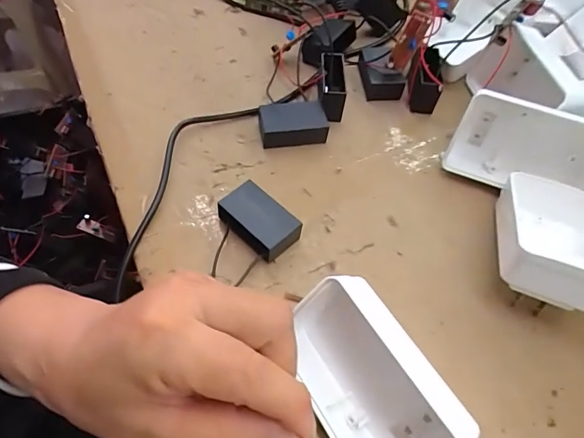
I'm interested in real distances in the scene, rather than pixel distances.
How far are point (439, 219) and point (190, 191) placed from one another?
17.1 centimetres

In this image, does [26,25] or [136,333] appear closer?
[136,333]

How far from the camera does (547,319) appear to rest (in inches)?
9.89

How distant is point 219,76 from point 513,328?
285mm

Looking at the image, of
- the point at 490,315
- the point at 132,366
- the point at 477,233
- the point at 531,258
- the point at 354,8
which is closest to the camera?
the point at 132,366

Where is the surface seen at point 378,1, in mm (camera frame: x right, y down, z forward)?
(76, -195, 375)

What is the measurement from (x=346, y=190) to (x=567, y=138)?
0.470 ft

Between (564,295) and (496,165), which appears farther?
(496,165)

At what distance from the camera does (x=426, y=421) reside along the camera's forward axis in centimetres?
19.4

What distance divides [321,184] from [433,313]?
4.39 inches

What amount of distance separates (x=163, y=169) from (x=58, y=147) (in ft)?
1.070

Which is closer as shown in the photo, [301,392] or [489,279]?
[301,392]

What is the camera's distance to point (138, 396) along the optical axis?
14.7 centimetres

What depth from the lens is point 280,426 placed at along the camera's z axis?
162mm

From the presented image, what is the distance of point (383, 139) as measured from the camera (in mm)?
323

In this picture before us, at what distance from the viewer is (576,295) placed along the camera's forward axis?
22.3 centimetres

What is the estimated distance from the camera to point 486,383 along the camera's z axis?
0.753 feet

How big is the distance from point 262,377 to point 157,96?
0.858 ft

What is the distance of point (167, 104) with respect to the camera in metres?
0.327

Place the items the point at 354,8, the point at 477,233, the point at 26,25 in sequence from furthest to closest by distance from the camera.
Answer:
the point at 26,25 → the point at 354,8 → the point at 477,233

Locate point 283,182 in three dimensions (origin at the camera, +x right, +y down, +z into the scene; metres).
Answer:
(-0.007, -0.026, 0.295)

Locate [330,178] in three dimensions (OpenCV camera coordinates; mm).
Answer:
(27, -30, 301)

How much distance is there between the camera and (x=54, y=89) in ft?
4.415
